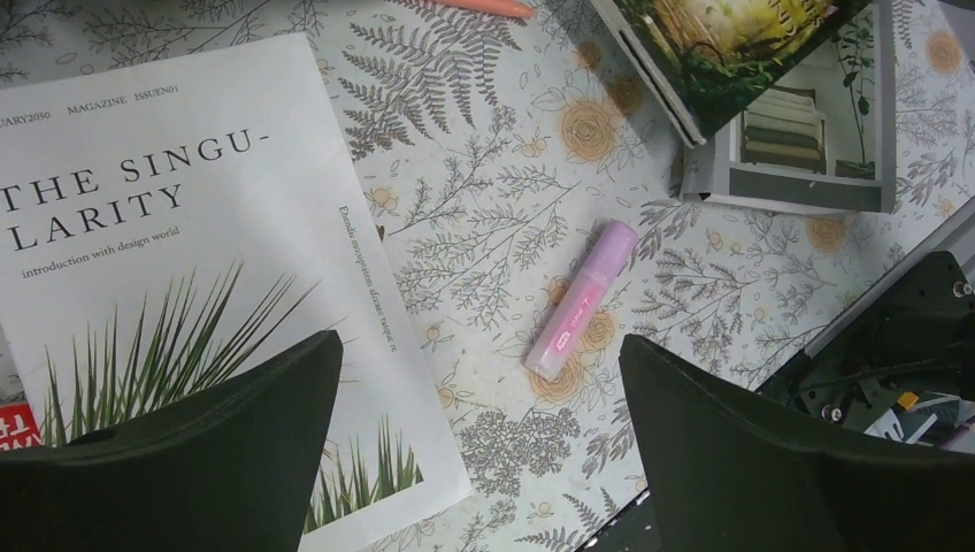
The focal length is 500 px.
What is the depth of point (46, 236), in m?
0.230
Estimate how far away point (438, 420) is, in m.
0.267
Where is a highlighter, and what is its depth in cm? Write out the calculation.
Position in the image: (581, 299)
Endpoints: (537, 374), (627, 224)
Size in pixels = √((627 − 537)² + (374 − 224)²) = 175 px
True size ≈ 11.9 cm
Depth = focal length × true size / size in pixels = 500 × 11.9 / 175 = 34.0 cm
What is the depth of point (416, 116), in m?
0.324
